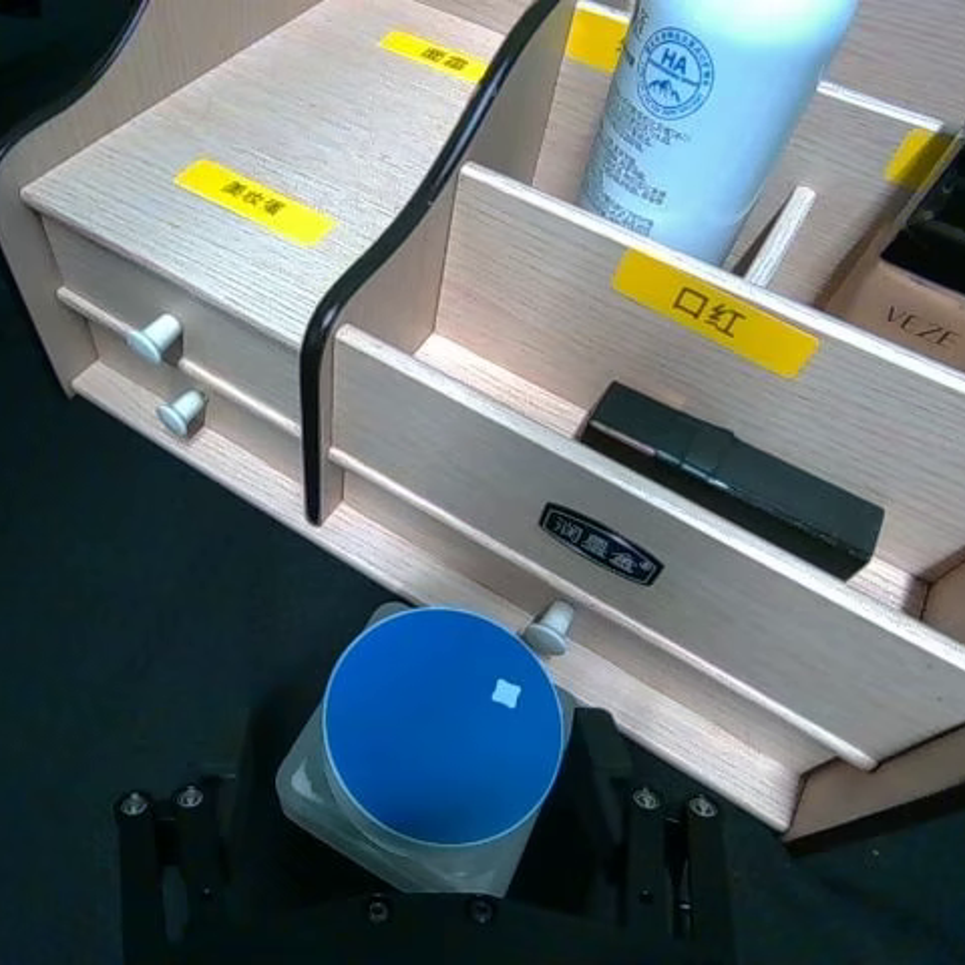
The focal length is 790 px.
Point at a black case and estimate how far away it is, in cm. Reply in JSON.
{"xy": [732, 477], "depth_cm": 20.4}
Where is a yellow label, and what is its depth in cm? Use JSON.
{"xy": [712, 314], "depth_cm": 19.2}
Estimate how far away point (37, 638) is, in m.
0.236
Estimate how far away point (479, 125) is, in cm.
20.4
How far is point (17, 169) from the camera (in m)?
0.222
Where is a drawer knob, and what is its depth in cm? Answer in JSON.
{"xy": [551, 626], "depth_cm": 22.1}
